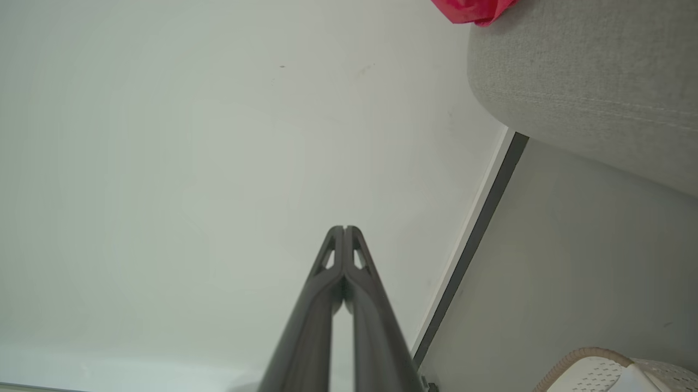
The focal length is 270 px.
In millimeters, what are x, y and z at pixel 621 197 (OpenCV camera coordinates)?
(462, -31, 425)

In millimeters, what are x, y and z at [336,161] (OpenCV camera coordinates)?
(-24, -131, 638)

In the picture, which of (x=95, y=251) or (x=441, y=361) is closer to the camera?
(x=95, y=251)

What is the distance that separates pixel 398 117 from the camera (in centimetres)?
60.0

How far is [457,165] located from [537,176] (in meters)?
0.179

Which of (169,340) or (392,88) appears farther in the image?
(169,340)

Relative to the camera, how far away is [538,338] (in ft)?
1.818

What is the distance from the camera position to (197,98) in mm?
554

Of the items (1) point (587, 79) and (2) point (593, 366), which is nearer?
(1) point (587, 79)

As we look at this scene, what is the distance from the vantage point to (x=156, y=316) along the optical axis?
83.5 cm

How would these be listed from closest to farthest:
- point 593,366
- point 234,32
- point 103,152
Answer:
1. point 593,366
2. point 234,32
3. point 103,152

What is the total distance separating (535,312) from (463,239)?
0.256 metres

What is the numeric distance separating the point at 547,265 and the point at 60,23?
108.2cm

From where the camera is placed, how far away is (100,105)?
0.544 metres

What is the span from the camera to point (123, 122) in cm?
56.4

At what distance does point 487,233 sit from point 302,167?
1.794ft

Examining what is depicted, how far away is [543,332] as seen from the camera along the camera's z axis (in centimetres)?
54.6

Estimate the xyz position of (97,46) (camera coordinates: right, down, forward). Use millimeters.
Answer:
(-480, -330, 493)

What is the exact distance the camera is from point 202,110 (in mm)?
566

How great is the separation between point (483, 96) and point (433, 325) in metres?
0.820

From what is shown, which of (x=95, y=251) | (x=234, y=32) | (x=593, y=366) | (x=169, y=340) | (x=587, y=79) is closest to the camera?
(x=587, y=79)

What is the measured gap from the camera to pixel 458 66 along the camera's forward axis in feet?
1.832

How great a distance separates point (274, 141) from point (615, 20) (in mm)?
565
